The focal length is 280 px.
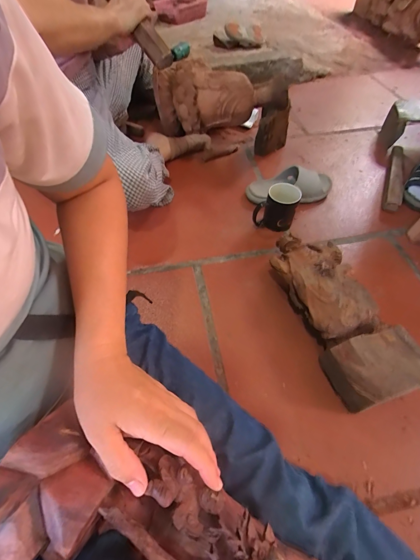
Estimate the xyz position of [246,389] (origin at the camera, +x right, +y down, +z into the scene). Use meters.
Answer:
(0.066, 0.201, 0.506)

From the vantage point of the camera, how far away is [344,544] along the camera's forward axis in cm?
27.0

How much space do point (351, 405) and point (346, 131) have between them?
0.94 m

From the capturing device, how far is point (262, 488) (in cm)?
27.7

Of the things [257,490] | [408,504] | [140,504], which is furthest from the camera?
[408,504]

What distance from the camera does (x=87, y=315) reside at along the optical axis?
0.862 ft

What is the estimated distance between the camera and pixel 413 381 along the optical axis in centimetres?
41.8

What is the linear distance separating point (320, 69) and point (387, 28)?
23.51 inches

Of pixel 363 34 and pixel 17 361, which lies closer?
pixel 17 361

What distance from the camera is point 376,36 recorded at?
54.53 inches

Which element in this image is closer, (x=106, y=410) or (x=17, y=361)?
(x=106, y=410)

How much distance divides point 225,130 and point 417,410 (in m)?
1.00

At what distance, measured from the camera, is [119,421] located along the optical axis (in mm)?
225

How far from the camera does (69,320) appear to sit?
0.29 metres

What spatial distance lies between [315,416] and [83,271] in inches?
17.51

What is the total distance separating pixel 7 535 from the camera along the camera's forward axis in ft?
0.65

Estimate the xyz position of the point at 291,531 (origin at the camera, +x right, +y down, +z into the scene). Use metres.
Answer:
(0.078, 0.240, 0.261)

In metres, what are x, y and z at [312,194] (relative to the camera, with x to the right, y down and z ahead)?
(0.288, -0.240, 0.785)

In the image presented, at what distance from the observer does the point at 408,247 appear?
71.3 cm

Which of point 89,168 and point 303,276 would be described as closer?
point 89,168

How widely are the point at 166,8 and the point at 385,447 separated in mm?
2264

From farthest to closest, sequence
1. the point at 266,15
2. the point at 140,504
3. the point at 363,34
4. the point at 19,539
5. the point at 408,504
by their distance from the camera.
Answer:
the point at 266,15 → the point at 363,34 → the point at 408,504 → the point at 140,504 → the point at 19,539

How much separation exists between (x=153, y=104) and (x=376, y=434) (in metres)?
1.18
